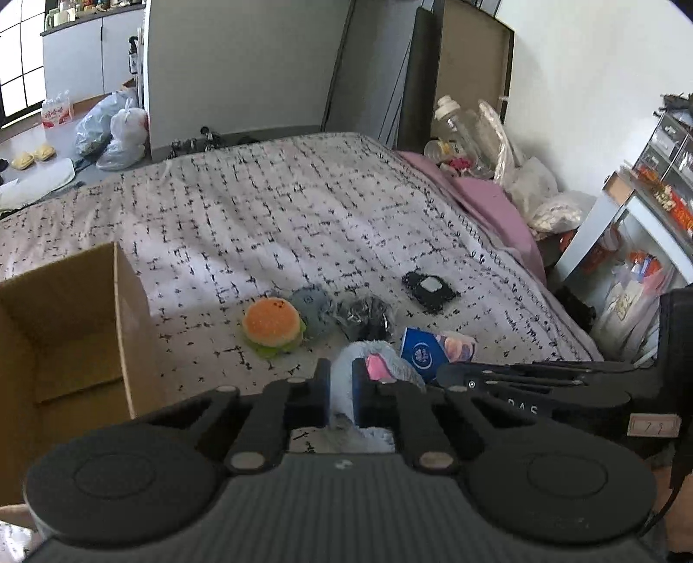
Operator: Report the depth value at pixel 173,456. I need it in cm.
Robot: 5.3 cm
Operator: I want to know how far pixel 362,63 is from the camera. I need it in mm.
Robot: 1254 mm
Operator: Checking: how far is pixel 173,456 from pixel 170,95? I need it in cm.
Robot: 152.7 cm
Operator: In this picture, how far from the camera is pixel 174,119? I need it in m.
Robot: 1.175 m
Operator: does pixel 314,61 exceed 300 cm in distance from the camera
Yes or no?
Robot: no
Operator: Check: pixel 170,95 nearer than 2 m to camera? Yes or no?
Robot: yes
